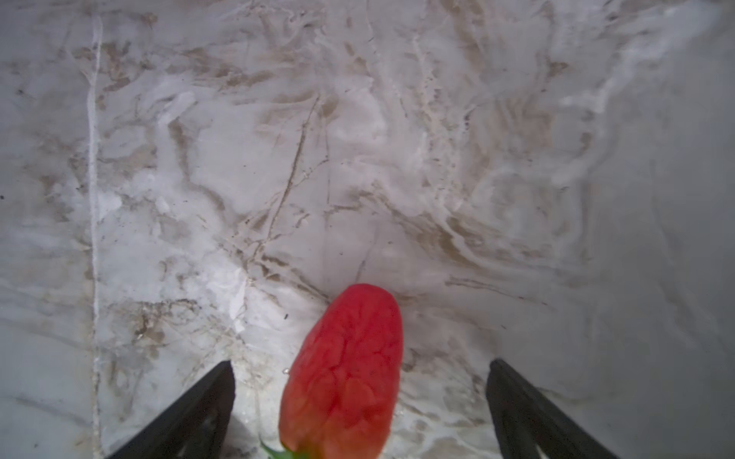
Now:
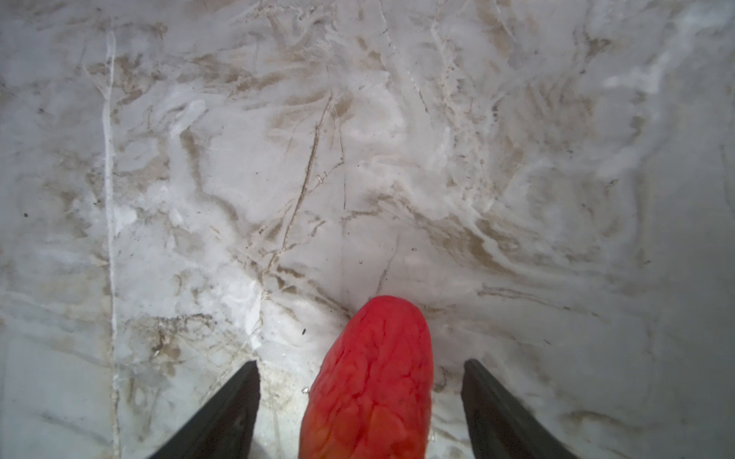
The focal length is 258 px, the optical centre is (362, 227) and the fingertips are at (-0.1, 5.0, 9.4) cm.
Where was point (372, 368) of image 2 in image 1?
[347, 345]
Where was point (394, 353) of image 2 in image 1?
[369, 333]
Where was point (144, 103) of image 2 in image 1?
[131, 91]
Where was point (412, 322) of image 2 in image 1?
[386, 307]
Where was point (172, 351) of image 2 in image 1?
[155, 335]
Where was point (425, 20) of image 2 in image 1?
[408, 32]
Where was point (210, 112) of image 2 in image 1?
[199, 105]
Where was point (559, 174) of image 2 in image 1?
[520, 179]
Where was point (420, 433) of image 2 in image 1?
[388, 400]
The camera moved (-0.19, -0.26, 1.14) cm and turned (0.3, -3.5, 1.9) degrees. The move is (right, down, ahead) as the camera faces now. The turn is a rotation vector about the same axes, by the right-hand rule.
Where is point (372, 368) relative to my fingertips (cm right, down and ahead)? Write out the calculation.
Match in image 1: (347, 345)
Lens distortion: small
Corrected for the turn = (347, 345) rotated by (-0.3, 3.5, -1.9) degrees = (367, 347)
Disparity in y = 347 - 368 = -21 px
Pixels from centre = 347 - 227 = 120 px
Depth = (focal length * move down - pixels from centre * move ahead) / disparity = (258 * (-0.26) - 120 * 1.14) / (-21) = (-67.08 - 136.8) / (-21) = -203.88 / (-21) = 9.7 cm
Right of the camera: about 0.4 cm
Down from the camera: about 5.0 cm
Offset = (right, down, depth) - fingertips = (0.4, 5.0, 9.7) - (-0.1, 5.0, 9.4) = (0.5, 0.0, 0.3) cm
Between the fingers? yes
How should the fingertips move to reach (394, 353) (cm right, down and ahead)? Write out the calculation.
Match in image 1: (369, 333)
Lens distortion: small
Corrected for the turn = (369, 333) rotated by (-0.3, 3.5, -1.9) degrees = (388, 334)
Disparity in y = 334 - 353 = -19 px
Pixels from centre = 334 - 227 = 107 px
Depth = (focal length * move down - pixels from centre * move ahead) / disparity = (258 * (-0.26) - 107 * 1.14) / (-19) = (-67.08 - 121.98) / (-19) = -189.06 / (-19) = 10.0 cm
Right of the camera: about 1.3 cm
Down from the camera: about 4.6 cm
Offset = (right, down, depth) - fingertips = (1.3, 4.6, 10.0) - (-0.1, 5.0, 9.4) = (1.4, -0.4, 0.6) cm
Between the fingers? maybe
